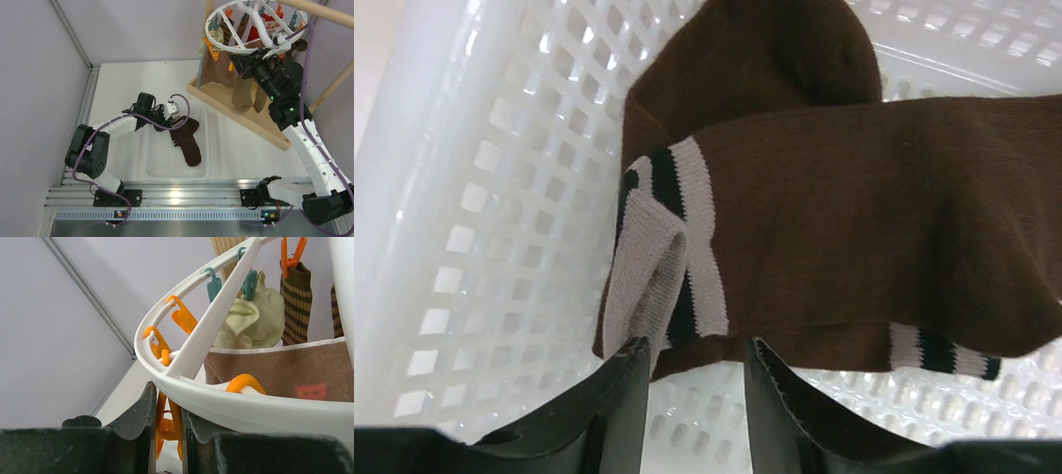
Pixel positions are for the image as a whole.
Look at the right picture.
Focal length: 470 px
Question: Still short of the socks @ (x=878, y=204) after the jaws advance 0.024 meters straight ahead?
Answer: Yes

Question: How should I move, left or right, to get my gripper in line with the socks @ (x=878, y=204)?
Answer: right

